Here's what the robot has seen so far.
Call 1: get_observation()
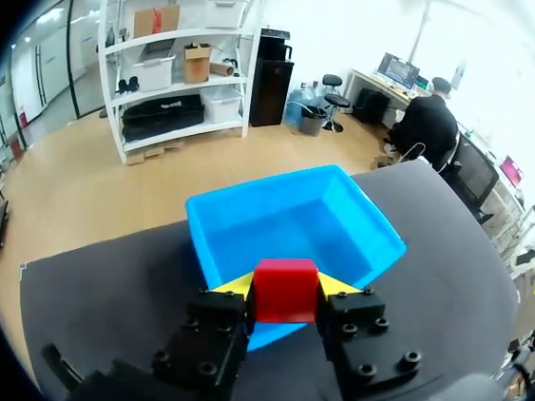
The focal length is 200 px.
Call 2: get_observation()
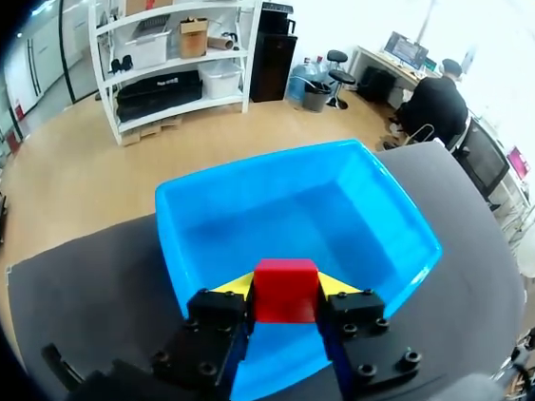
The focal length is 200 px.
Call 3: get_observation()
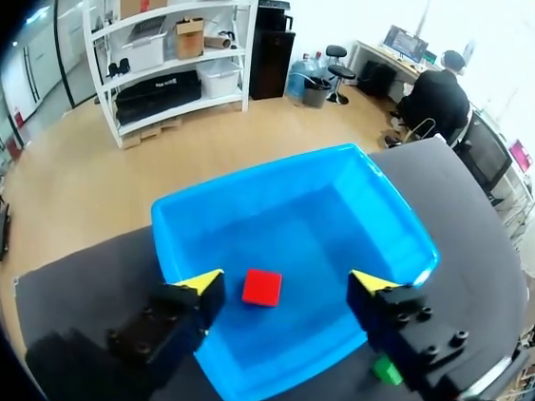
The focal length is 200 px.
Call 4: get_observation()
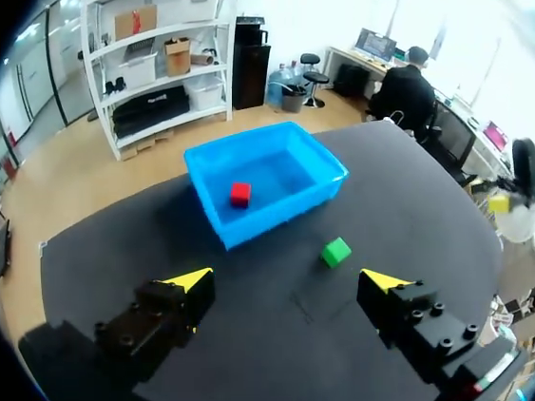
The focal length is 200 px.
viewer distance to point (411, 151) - 0.52 metres.
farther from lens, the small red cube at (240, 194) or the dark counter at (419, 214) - The dark counter.
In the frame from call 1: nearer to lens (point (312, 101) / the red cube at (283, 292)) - The red cube at (283, 292).
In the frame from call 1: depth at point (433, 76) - 1.70 metres.
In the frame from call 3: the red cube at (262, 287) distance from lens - 0.16 metres.
